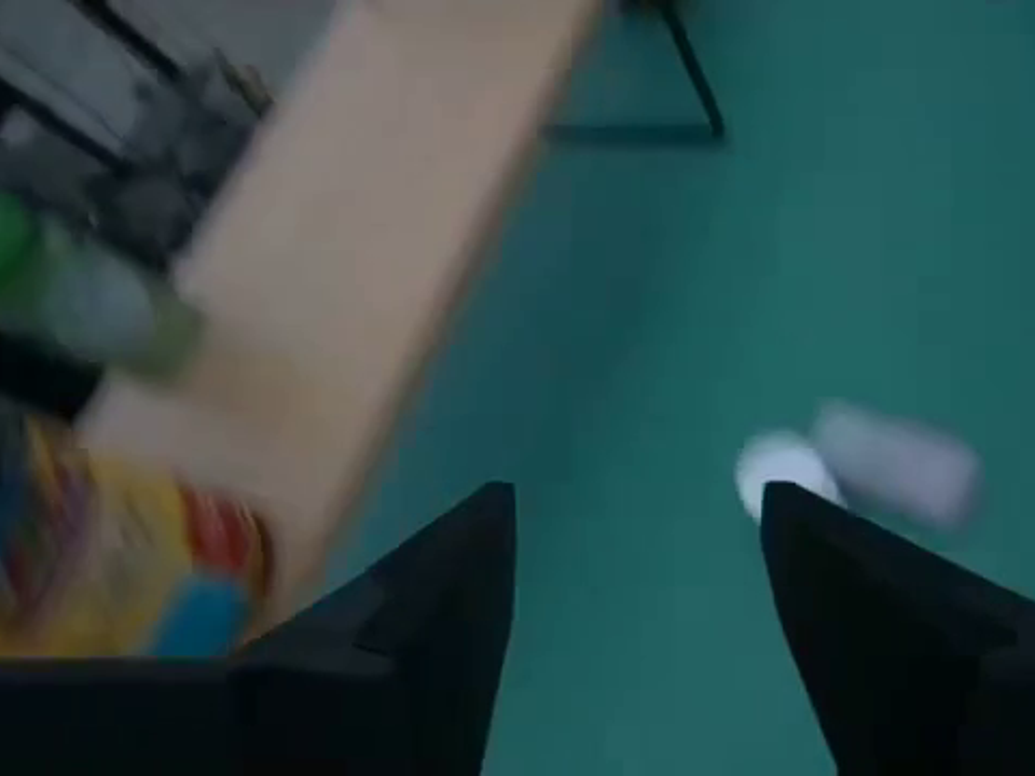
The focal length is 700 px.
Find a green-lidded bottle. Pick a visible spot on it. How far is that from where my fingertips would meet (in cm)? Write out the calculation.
Where the fingertips would meet: at (642, 515), depth ≈ 11.0 cm
Green-lidded bottle: at (3, 261), depth ≈ 27.0 cm
Ahead = object depth − fingertip depth = 27.0 − 11.0 = 16.0 cm
Right of the fingertips ≈ -23.5 cm
Down from the fingertips ≈ -7.1 cm
Total distance = √(ahead² + right² + down²) = √(16.0² + (-23.5)² + (-7.1)²) = 29.3 cm
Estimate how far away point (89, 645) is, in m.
0.192
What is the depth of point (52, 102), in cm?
266.7
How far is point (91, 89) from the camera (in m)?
2.843
